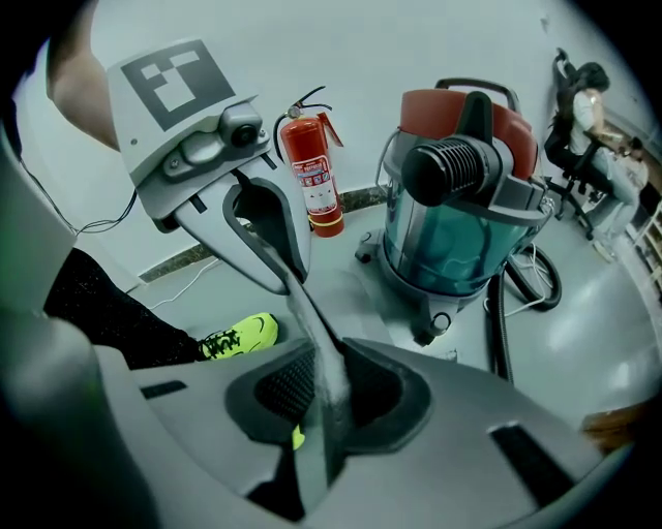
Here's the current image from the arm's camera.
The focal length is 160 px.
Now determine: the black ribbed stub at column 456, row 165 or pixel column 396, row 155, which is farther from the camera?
Pixel column 396, row 155.
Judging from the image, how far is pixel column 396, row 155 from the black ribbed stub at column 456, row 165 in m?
0.151 m.
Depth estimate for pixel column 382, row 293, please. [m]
0.433 m.
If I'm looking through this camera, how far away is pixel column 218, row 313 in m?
0.484 m.
